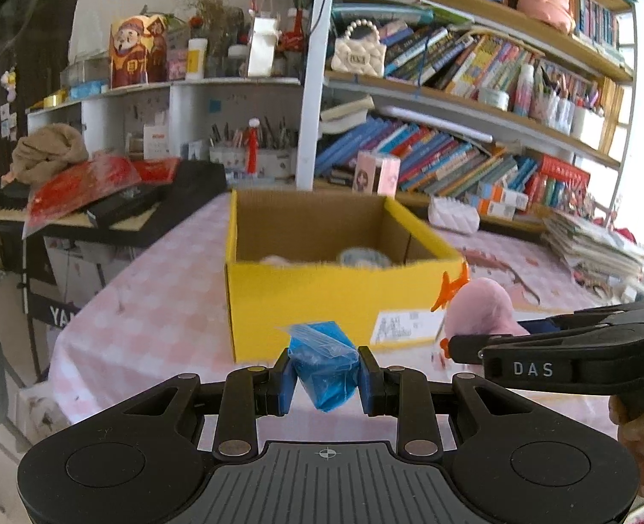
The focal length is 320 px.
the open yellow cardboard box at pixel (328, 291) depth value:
0.285 meters
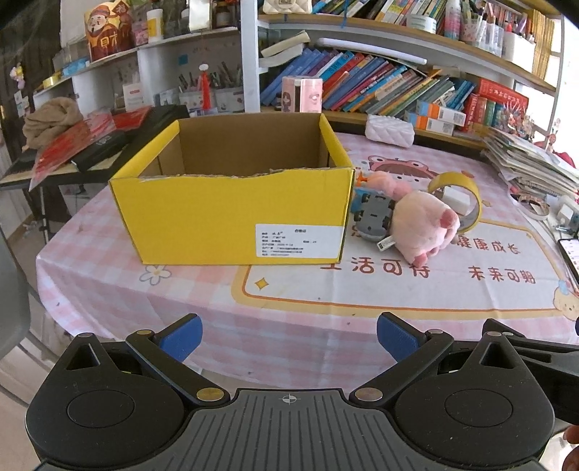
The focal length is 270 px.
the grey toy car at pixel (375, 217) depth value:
0.309 meters
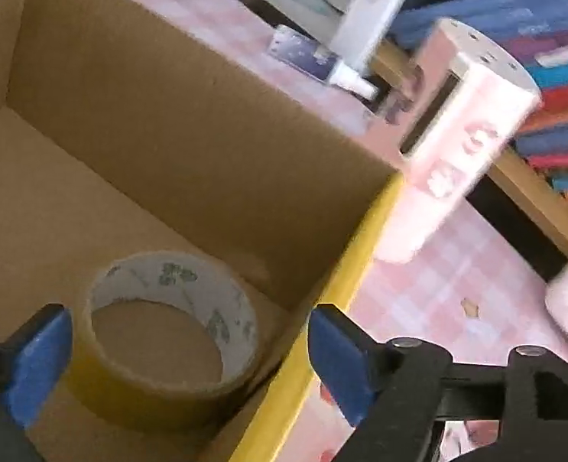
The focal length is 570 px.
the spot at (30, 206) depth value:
0.302 meters
